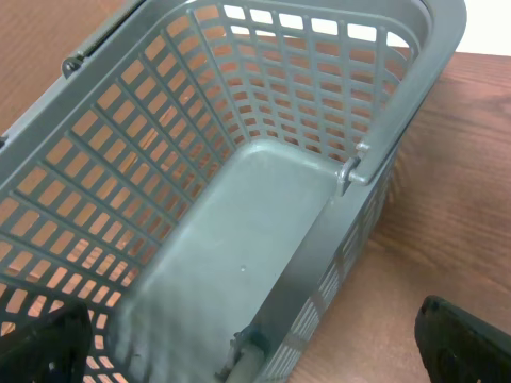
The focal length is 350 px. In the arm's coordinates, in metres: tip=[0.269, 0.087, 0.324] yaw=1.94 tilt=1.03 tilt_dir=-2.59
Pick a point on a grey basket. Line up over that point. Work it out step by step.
Grey basket: pixel (96, 212)
Going straight down, the gripper lands at: (290, 346)
Offset right in the picture ≈ -0.232 m
Offset up in the picture ≈ 0.157 m
Picture right, in the arm's axes = (cos(yaw), sin(yaw)) = (cos(1.94), sin(1.94)) = (-0.361, 0.933)
Picture up, in the arm's axes = (-sin(yaw), cos(yaw)) = (-0.933, -0.361)
Move = offset right * picture right + offset up * picture up = -0.232 * (-0.361, 0.933) + 0.157 * (-0.933, -0.361) = (-0.063, -0.273) m
Goal = tip + move = (0.269, 0.087) + (-0.063, -0.273) = (0.206, -0.186) m
Length of the move = sqrt((-0.063)^2 + (-0.273)^2) = 0.280 m
Already lined up (within 0.02 m)? 0.280 >= 0.02, so no
